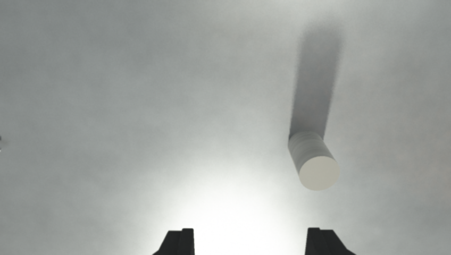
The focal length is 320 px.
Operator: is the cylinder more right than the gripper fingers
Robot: yes
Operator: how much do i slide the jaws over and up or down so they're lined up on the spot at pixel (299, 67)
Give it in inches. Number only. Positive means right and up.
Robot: (1.9, 1.8)
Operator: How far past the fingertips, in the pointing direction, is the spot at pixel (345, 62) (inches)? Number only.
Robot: 5.6
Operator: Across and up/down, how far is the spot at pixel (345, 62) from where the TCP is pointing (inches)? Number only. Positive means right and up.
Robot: (3.3, 2.0)
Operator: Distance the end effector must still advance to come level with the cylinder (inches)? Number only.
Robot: 3.9
